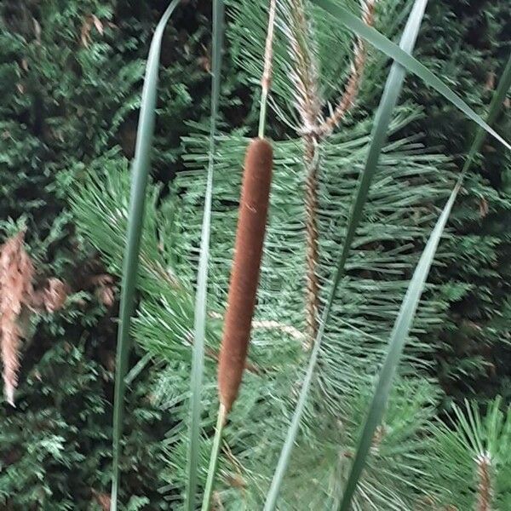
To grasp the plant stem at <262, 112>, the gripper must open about 0.4 cm.
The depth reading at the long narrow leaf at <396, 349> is 58.3 cm.
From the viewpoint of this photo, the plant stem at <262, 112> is 74.1 cm away.
